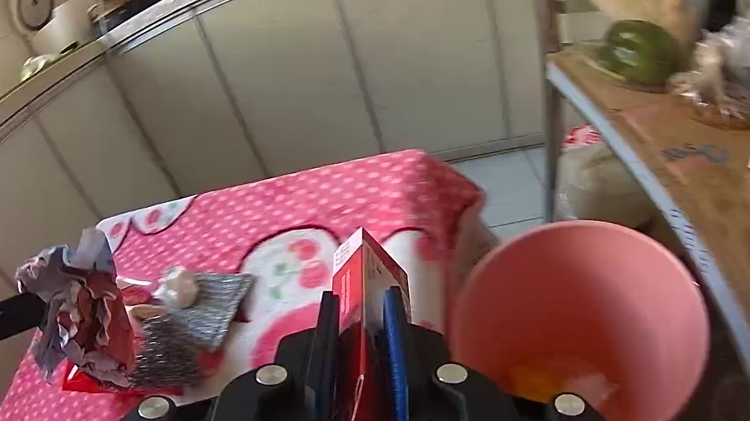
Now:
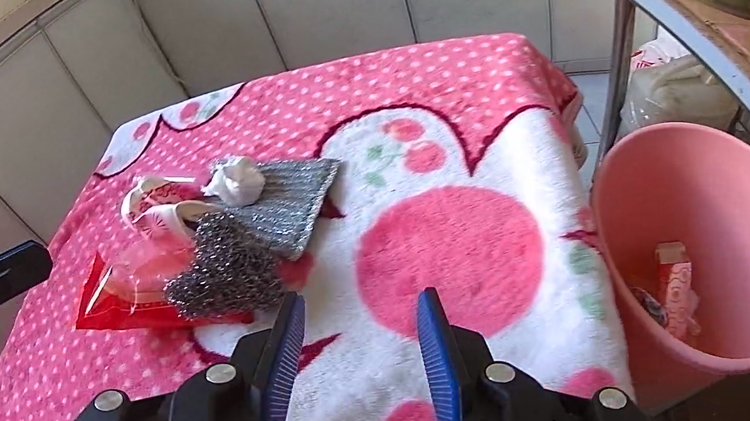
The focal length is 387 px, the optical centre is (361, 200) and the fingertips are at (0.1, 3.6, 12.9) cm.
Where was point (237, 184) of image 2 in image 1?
[176, 292]
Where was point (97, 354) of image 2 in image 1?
[77, 410]
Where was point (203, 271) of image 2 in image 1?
[144, 358]
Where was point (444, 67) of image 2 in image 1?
[346, 189]
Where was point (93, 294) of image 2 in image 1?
[75, 365]
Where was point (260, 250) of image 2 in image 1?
[187, 345]
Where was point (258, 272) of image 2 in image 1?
[182, 361]
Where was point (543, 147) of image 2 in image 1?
[407, 267]
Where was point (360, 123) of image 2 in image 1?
[274, 241]
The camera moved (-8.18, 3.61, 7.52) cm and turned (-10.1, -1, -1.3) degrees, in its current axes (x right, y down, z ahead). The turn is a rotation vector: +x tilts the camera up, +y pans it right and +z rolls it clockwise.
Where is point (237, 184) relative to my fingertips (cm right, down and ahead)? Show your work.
Match in image 1: (176, 292)
Lens distortion: too large to triangulate
Depth by eye ~ 26.4 cm
Right of the camera ~ -8.8 cm
Down from the camera ~ -1.1 cm
From the fingertips = (right, down, depth) - fingertips = (-8.8, -1.1, 26.4) - (0.1, 3.6, 12.9) = (-8.9, -4.7, 13.5) cm
Between the fingers? no
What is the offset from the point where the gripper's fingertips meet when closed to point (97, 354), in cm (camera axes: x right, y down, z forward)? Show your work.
Match in image 1: (77, 410)
Lens distortion: too large to triangulate
Depth by eye ~ 22.6 cm
Right of the camera ~ -20.1 cm
Down from the camera ~ 11.8 cm
From the fingertips = (right, down, depth) - fingertips = (-20.1, 11.8, 22.6) - (0.1, 3.6, 12.9) = (-20.2, 8.2, 9.7) cm
Between the fingers? no
